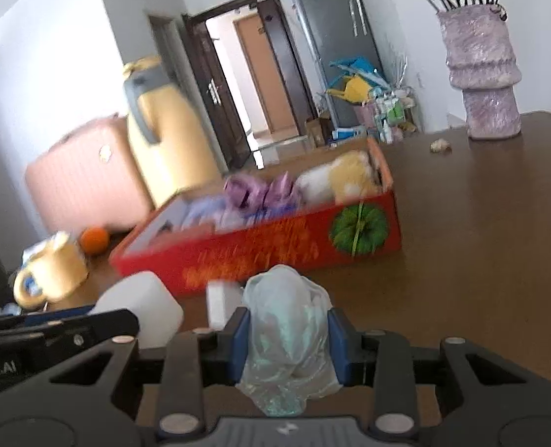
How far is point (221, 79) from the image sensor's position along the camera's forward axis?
14.855 ft

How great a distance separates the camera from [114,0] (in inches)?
99.92

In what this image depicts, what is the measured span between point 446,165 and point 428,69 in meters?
1.306

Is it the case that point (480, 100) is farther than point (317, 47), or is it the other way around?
point (317, 47)

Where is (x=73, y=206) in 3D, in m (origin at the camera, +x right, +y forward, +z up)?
(-0.442, 0.717, 0.040)

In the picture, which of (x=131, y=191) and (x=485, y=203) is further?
(x=131, y=191)

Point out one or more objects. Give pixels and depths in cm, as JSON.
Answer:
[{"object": "brown desk", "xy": [510, 269], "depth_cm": 26.5}, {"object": "crumpled pale-green plastic bag", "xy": [288, 328], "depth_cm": 12.7}]

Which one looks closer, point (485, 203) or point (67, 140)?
point (485, 203)

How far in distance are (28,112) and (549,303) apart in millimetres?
3824

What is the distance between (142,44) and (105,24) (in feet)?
1.833

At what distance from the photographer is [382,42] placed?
244.5 cm

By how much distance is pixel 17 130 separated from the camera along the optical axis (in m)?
2.893

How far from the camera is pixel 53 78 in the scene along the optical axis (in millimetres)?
2650

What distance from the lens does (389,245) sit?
0.346 metres

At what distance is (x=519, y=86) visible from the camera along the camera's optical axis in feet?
2.384

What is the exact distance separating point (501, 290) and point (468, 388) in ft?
0.774

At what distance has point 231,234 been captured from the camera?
1.190 ft

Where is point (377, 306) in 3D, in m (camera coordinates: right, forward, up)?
(0.084, 0.291, -0.069)
